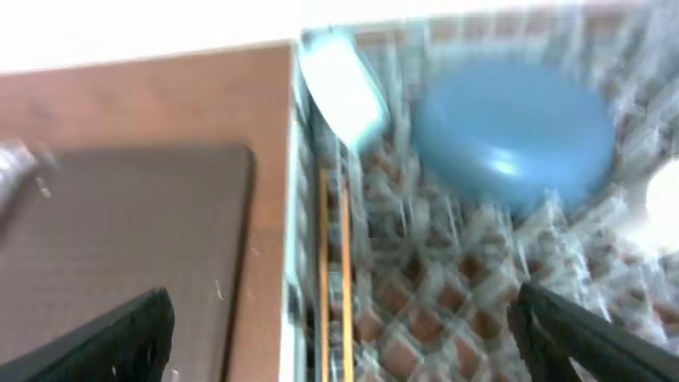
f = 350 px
**Need to know if the surface at column 417, row 252 is further from the camera than the surface at column 189, row 158.**
Nope.

**What is the distance between the surface at column 334, row 117 and the surface at column 189, row 158, measured point to point? A rough figure will do. Write numbers in words.**
Twenty-two centimetres.

**Need the farther of the surface at column 265, row 66 and the surface at column 219, row 361 from the camera.**
The surface at column 265, row 66.

**How far away from the viewer does the surface at column 643, row 272 sit? A rough figure will do. Write numbers in words.**
Thirty-two centimetres.

**For the log: distance between the surface at column 265, row 66 and the surface at column 274, row 33? A rough figure will do. Write numbers in words.**
Six centimetres.

**Which would the camera see as farther away: the surface at column 334, row 117 or the surface at column 274, row 33?**
The surface at column 274, row 33.

